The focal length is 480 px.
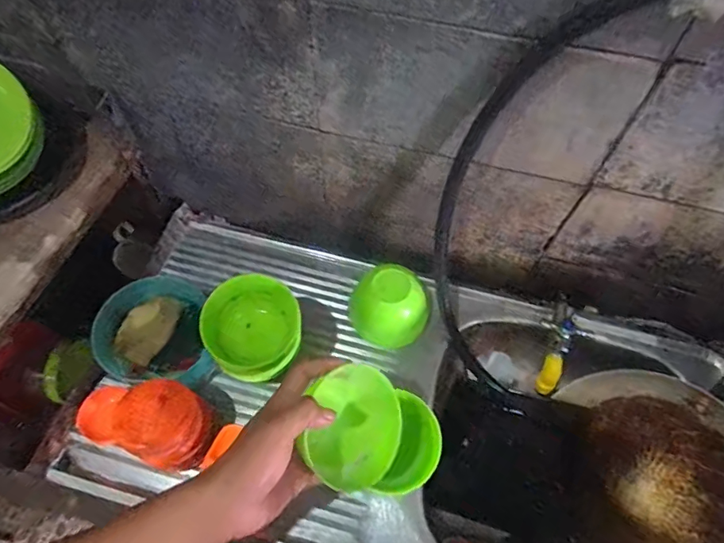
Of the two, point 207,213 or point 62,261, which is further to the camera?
point 207,213

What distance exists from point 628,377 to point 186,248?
0.683 metres

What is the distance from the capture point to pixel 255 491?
38.5 cm

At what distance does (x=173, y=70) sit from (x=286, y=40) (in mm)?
164

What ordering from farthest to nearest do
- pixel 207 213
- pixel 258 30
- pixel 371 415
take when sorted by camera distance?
pixel 207 213 → pixel 371 415 → pixel 258 30

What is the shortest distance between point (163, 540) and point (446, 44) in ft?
1.497

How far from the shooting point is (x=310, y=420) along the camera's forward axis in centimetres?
39.8

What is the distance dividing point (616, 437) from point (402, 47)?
0.587 metres

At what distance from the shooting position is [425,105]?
0.478 m

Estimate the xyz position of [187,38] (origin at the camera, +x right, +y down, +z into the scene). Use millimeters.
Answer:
(-178, -238, 486)

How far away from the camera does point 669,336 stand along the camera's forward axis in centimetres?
68.9

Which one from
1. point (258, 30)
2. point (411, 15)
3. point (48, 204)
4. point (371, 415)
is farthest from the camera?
point (48, 204)

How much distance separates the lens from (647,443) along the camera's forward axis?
2.097 ft

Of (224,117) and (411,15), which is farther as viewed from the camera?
(224,117)

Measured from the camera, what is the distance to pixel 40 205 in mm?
542

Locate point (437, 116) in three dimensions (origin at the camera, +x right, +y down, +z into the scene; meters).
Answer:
(0.077, -0.157, 0.483)

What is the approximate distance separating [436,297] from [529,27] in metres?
0.374

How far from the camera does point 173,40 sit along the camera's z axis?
0.500 meters

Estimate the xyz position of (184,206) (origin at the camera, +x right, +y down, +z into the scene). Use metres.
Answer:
(-0.275, -0.102, 0.740)

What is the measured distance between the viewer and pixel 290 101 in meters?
0.513

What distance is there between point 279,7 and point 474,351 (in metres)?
0.559

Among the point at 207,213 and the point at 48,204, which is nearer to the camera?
the point at 48,204

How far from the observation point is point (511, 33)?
387 mm
